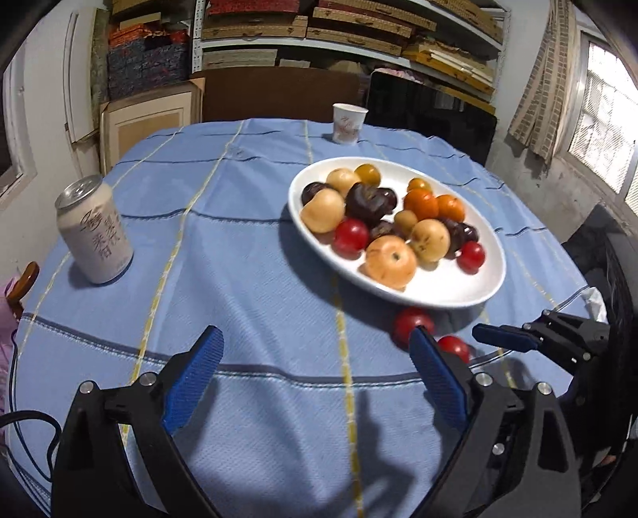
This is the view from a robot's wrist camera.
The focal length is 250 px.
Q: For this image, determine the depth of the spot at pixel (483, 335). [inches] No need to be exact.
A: That's 6 inches.
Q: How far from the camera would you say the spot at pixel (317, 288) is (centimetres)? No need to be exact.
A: About 20 centimetres from the camera.
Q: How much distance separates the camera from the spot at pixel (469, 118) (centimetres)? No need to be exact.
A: Looks like 114 centimetres.
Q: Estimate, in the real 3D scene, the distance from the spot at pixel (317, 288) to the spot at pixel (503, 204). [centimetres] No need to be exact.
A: roughly 47 centimetres
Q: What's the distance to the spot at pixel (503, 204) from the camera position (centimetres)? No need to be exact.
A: Looks like 41 centimetres.
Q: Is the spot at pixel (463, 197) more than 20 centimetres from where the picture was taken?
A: yes
